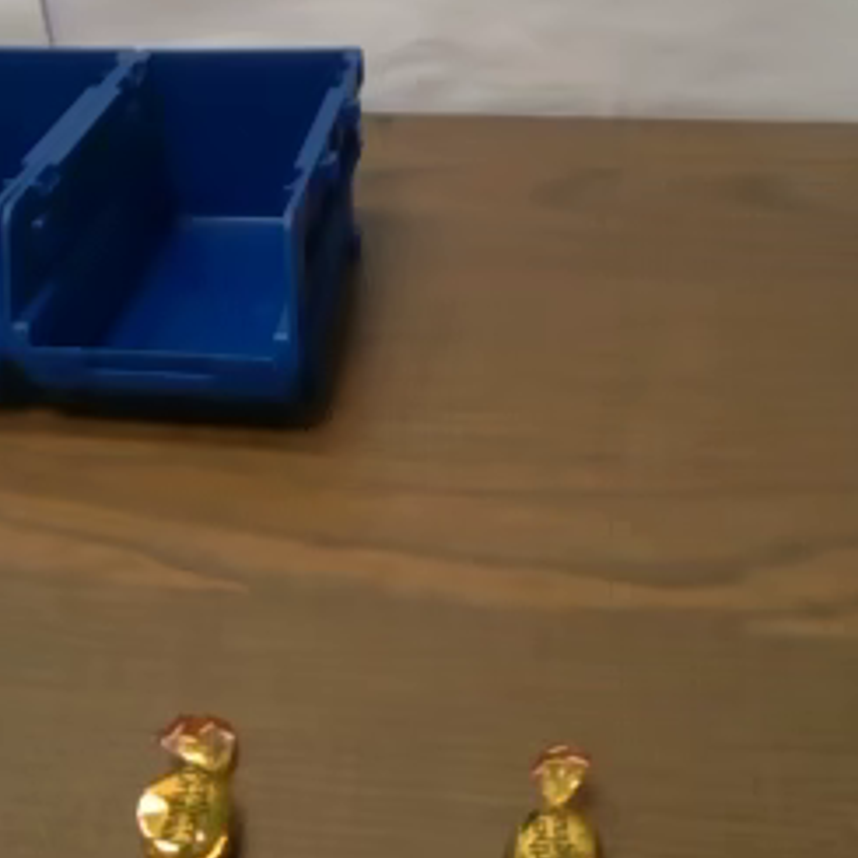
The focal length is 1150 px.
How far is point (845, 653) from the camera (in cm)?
30.1
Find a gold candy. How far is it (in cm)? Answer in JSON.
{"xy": [187, 810], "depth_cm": 26.0}
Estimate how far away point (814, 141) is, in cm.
56.3
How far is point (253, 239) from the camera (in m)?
0.499
